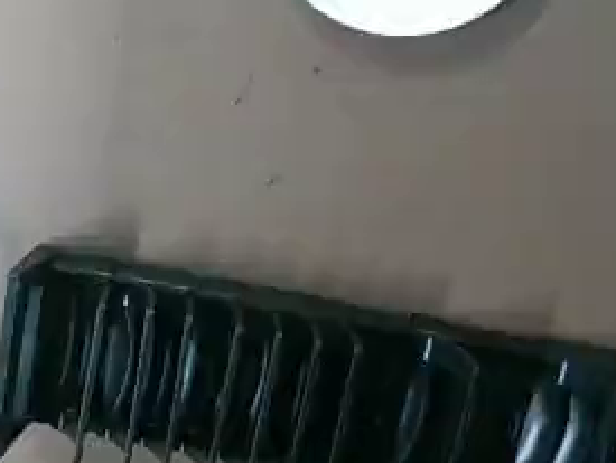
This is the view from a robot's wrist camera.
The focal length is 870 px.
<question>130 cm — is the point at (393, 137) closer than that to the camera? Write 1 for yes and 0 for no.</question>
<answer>1</answer>
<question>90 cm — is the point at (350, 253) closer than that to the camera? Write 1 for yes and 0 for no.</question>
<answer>1</answer>
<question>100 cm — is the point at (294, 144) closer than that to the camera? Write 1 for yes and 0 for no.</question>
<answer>1</answer>
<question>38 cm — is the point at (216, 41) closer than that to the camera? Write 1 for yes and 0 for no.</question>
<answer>0</answer>
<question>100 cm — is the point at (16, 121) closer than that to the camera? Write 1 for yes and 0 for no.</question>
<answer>1</answer>
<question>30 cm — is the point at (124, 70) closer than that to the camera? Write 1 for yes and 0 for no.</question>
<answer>0</answer>
